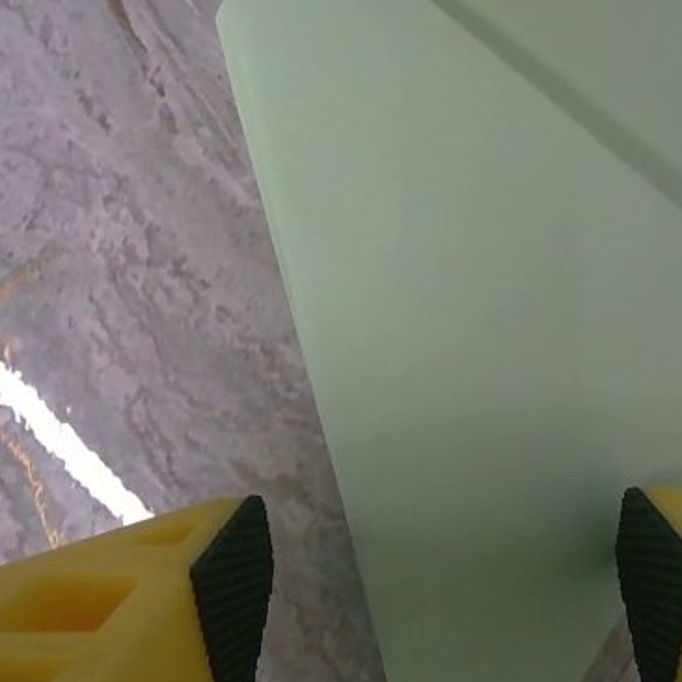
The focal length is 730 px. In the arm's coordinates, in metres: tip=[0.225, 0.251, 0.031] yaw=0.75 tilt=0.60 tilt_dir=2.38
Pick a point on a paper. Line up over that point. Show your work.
Paper: pixel (526, 364)
Going straight down, the gripper lands at: (448, 503)
Error right in the image ≈ 0.013 m
Error up in the image ≈ 0.021 m
Image right, in the arm's axes = (cos(yaw), sin(yaw)) = (cos(0.75), sin(0.75)) = (0.732, 0.682)
Image up, in the arm's axes = (-sin(yaw), cos(yaw)) = (-0.682, 0.732)
Move = error right × image right + error up × image up = 0.013 × (0.732, 0.682) + 0.021 × (-0.682, 0.732) = (-0.005, 0.024) m
New position = tip + move = (0.225, 0.251) + (-0.005, 0.024) = (0.220, 0.275) m
Distance to move = √((-0.005)² + 0.024²) = 0.025 m
Lined up already (within 0.02 m)? 0.025 ≥ 0.02, so no
